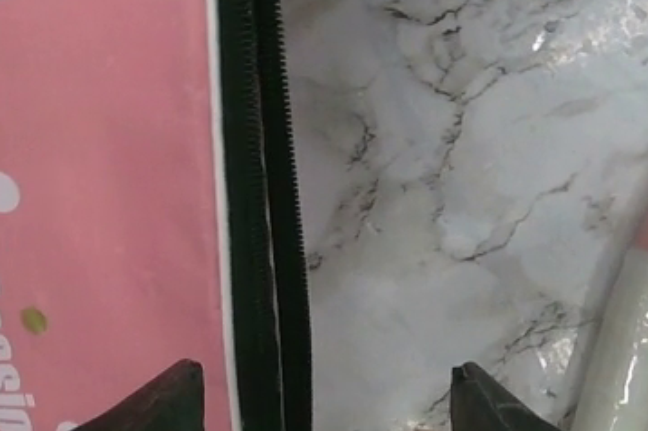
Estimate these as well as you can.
Someone sees this photo directly on a screen. Which half, right or left, should they look at to find the white racket handle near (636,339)?
Right.
If the gripper was sweeping leftward in the camera view to line up with the white racket handle and stopped now, which describes its error, stopped short or overshot?
Overshot.
